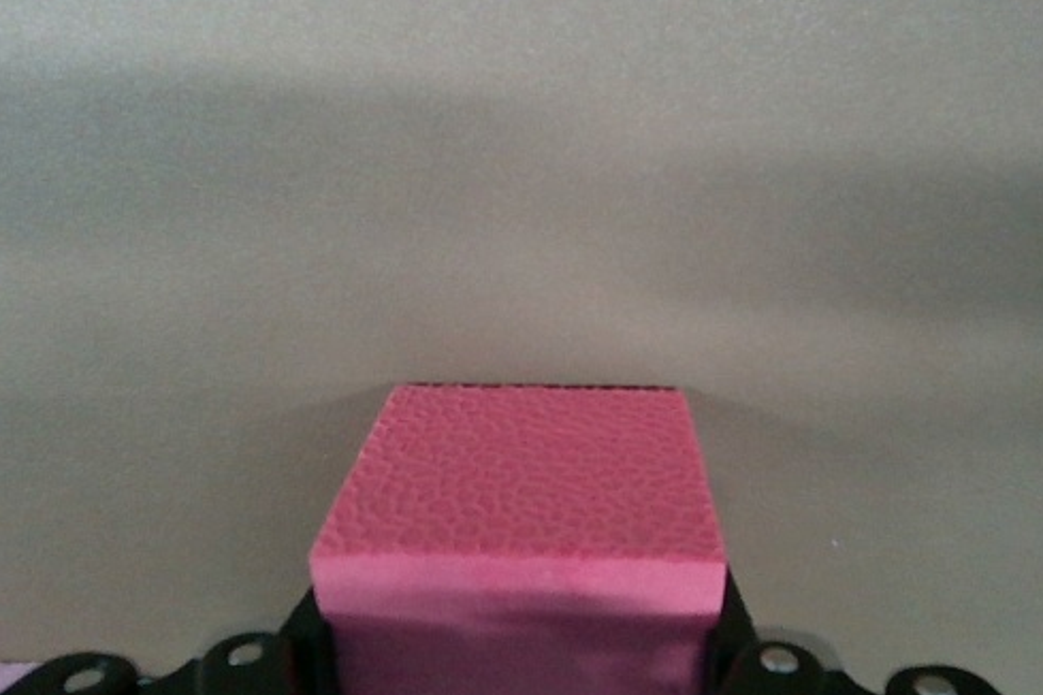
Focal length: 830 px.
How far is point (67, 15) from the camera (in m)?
0.150
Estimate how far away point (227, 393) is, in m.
0.172
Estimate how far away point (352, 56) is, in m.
0.153
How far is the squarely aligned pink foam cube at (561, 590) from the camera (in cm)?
12.1
